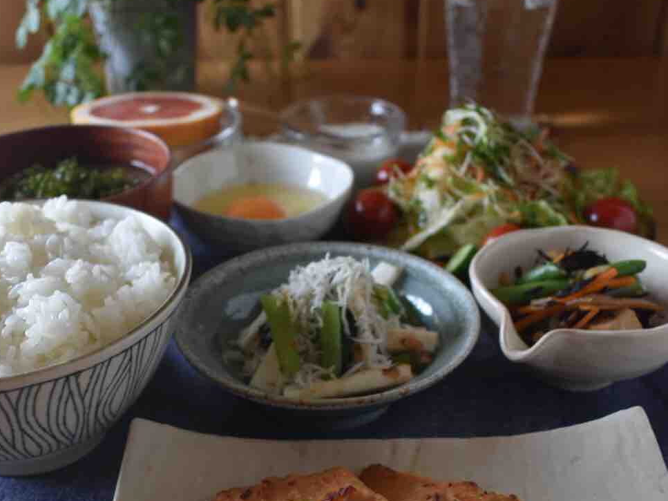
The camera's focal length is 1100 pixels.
the egg in small bowl located at (260, 195) depth from viewpoint (millimeters)	703
the halved grapefruit located at (155, 114) distance from lens (millimeters)	746
the tall drinking glass located at (499, 30) distance to camera (millimeters)	825
true distance the speckled small bowl located at (271, 270) to the spot at pixel (161, 32) (millimeters)	287
camera range to the speckled small bowl located at (271, 270) (millimeters)	604
